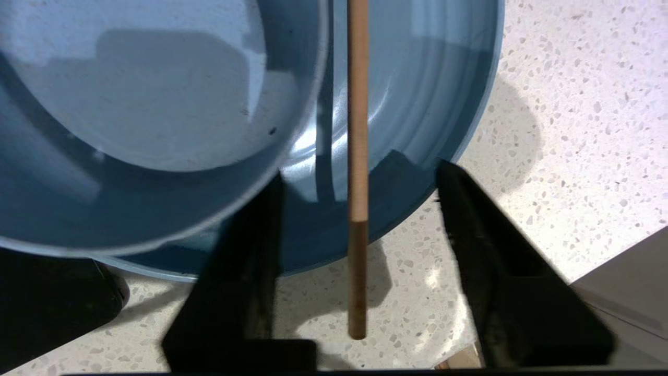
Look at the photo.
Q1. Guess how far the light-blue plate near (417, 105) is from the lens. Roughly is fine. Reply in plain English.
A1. In this image, the depth of the light-blue plate near (417, 105) is roughly 14 cm.

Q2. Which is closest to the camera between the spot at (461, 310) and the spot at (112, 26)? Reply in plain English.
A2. Of the spot at (461, 310) and the spot at (112, 26), the one in front from the camera's view is the spot at (112, 26).

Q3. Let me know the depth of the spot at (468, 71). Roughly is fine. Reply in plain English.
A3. The spot at (468, 71) lies at roughly 13 cm from the camera.

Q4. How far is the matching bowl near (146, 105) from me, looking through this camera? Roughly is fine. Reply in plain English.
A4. Seen from the camera, the matching bowl near (146, 105) lies at a depth of 14 cm.

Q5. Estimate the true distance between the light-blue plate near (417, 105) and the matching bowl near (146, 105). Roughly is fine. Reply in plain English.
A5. Taking depth into account, the light-blue plate near (417, 105) and the matching bowl near (146, 105) are 11 cm apart.

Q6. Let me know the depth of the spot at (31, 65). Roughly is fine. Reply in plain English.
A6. The scene depth at the spot at (31, 65) is 13 cm.

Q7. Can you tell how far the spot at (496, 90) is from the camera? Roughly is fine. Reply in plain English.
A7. Relative to the camera, the spot at (496, 90) sits at a depth of 17 cm.

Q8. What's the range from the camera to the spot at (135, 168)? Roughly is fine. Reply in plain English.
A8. The range from the camera to the spot at (135, 168) is 14 cm.

